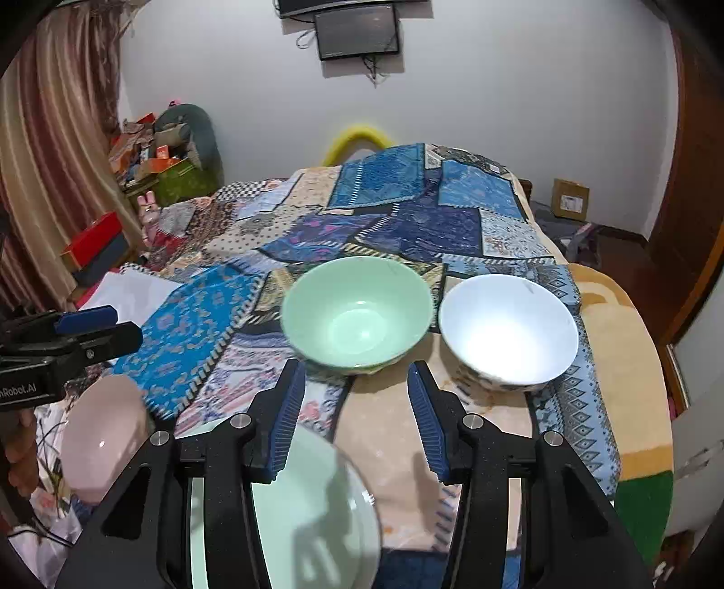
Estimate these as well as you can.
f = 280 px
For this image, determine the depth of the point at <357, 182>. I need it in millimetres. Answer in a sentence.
The point at <357, 182> sits 714 mm from the camera.
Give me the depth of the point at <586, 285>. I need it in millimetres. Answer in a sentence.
Looking through the camera, the point at <586, 285> is about 253 mm away.
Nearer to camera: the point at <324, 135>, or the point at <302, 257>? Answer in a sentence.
Of the point at <324, 135> and the point at <302, 257>, the shallower in depth is the point at <302, 257>.
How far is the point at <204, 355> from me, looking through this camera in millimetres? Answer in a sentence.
From where the picture was taken, the point at <204, 355> is about 307 mm away.
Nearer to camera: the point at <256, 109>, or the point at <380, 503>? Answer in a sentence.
The nearer to the camera, of the point at <256, 109> and the point at <380, 503>, is the point at <380, 503>.
